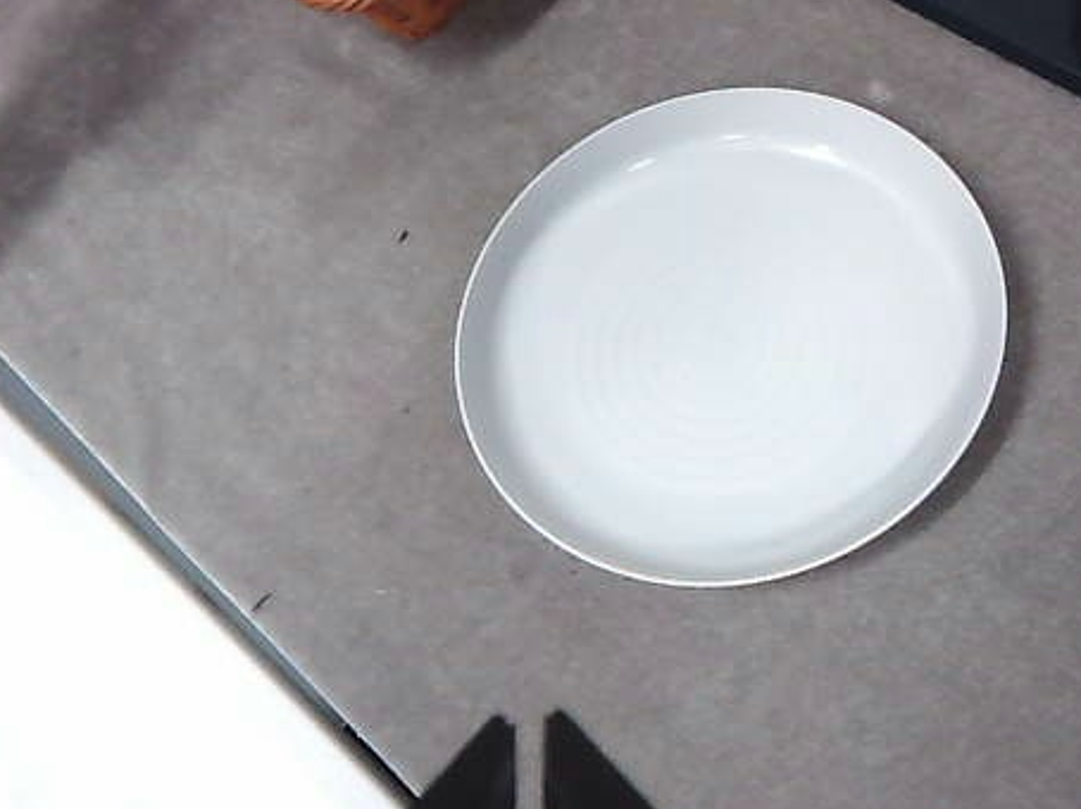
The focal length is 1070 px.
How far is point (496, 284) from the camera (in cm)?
40.6
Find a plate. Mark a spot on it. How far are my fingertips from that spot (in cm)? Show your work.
Where the fingertips would meet: at (532, 749), depth ≈ 12.3 cm
Plate: at (734, 317), depth ≈ 38.0 cm
Forward = object depth − fingertip depth = 38.0 − 12.3 = 25.7 cm
Right of the fingertips ≈ 7.4 cm
Down from the fingertips ≈ -9.1 cm
Total distance = √(forward² + right² + down²) = √(25.7² + 7.4² + (-9.1)²) = 28.2 cm
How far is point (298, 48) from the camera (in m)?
0.483
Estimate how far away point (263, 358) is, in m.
0.439
